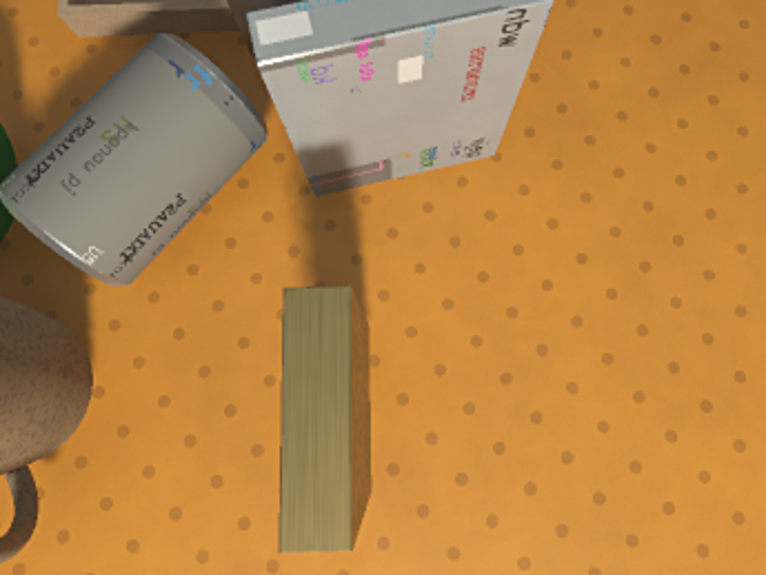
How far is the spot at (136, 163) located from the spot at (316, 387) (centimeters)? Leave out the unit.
14.6
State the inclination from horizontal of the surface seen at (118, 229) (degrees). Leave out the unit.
51
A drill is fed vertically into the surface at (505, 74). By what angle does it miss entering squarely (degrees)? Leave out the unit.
90
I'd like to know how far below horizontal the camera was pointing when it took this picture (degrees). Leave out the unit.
81
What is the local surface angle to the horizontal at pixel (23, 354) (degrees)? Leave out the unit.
88
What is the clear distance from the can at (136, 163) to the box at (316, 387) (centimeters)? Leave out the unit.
8.3
